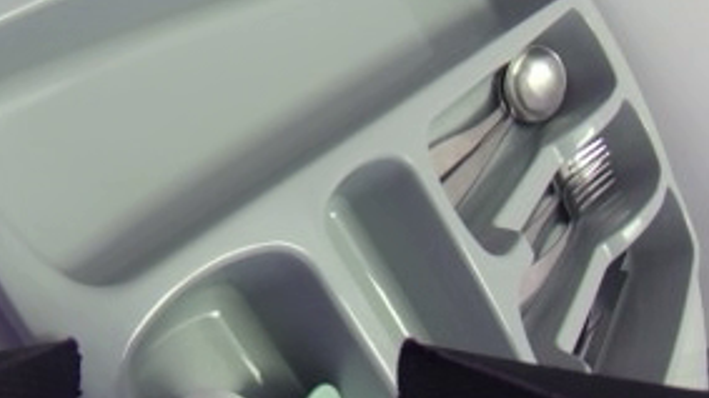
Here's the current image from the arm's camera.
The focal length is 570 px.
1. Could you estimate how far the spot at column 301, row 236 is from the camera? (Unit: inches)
5.8 in
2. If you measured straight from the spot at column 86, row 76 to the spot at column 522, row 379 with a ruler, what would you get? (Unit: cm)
15.2 cm
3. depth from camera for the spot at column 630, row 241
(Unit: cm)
30.8 cm
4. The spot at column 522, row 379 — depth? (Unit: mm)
72 mm
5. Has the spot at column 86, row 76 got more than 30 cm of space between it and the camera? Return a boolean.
False
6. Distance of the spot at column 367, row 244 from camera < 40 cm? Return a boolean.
True
